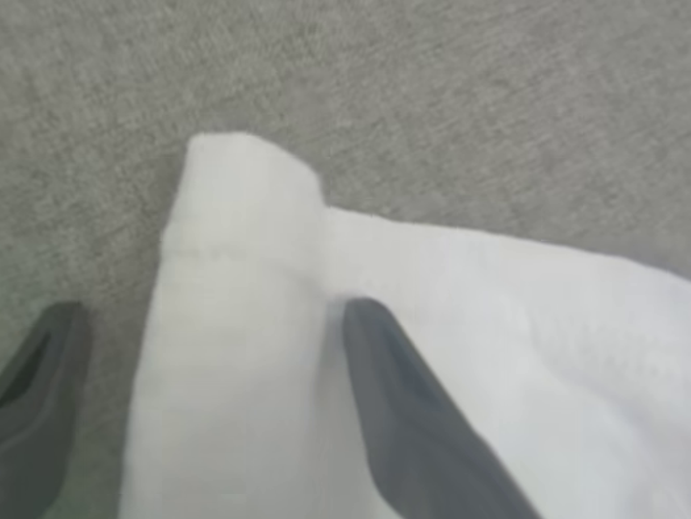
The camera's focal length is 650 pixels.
Who's closer to the camera, point (x=117, y=416) or point (x=681, y=17)?
(A) point (x=681, y=17) (B) point (x=117, y=416)
Answer: B
point (x=90, y=199) vs point (x=391, y=116), which is further away
(A) point (x=90, y=199) (B) point (x=391, y=116)
Answer: B
Please tell me the depth of point (x=645, y=257) as seen from the camera.
(A) 14 cm (B) 7 cm (C) 21 cm (D) 10 cm
Answer: A
distance from camera to point (x=560, y=502)?
(A) 13 cm (B) 8 cm (C) 5 cm
Answer: A
Measure how far point (x=117, y=416) and point (x=645, y=257) are from each other.
(A) 4 cm (B) 11 cm (C) 7 cm (D) 2 cm
Answer: B
How far is point (x=681, y=17) from point (x=391, y=116)?
(A) 14 cm (B) 8 cm (C) 5 cm (D) 3 cm
Answer: B
I'd like to know the distance between point (x=174, y=34) and point (x=560, y=502).
(A) 21 cm (B) 11 cm (C) 77 cm (D) 40 cm
Answer: B
Looking at this photo, what's the depth of point (x=174, y=34)?
(A) 11 cm (B) 6 cm
Answer: A
